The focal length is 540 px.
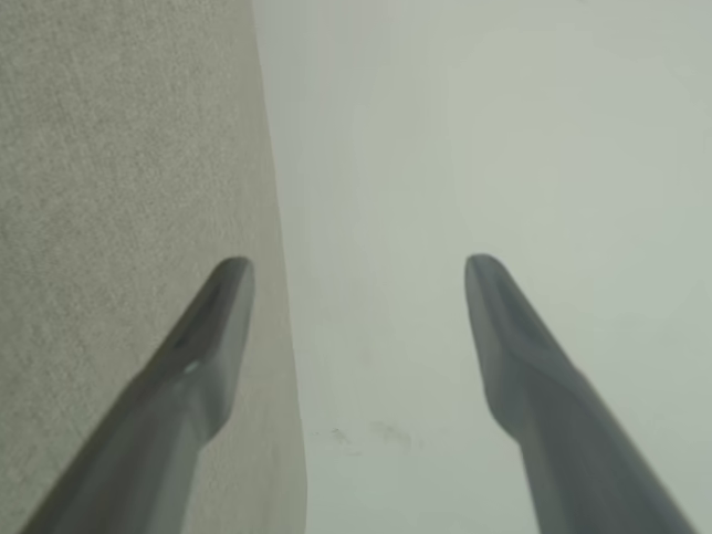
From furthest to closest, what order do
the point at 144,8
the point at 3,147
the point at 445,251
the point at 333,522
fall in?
the point at 333,522 > the point at 445,251 > the point at 144,8 > the point at 3,147

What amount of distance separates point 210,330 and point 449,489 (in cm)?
98.7

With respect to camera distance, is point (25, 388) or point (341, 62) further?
point (341, 62)

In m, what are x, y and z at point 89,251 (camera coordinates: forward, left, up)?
(0.176, 0.086, 0.005)

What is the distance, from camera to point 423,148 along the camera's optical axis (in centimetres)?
60.9

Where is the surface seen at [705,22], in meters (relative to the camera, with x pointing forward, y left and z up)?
(0.493, -0.342, 0.239)

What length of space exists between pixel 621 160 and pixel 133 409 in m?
0.62

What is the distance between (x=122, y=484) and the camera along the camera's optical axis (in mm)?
65

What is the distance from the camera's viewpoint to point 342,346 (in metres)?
0.81

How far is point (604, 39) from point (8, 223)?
0.55 m

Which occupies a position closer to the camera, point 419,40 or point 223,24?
point 223,24

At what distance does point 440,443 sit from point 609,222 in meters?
0.47

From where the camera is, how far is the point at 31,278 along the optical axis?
154 mm

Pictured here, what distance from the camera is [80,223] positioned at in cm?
17.0

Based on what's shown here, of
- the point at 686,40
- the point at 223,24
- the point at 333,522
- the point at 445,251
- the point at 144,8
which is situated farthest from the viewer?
the point at 333,522

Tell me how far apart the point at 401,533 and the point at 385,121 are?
33.01 inches

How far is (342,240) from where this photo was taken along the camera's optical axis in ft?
2.28

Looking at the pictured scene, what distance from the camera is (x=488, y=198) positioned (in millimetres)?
634

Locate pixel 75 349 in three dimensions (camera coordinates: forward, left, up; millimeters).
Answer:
(175, 89, -26)

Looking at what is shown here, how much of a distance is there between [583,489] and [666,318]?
0.75m

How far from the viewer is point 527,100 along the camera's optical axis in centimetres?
56.1

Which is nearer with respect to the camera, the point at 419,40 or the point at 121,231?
the point at 121,231

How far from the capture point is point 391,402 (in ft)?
2.84
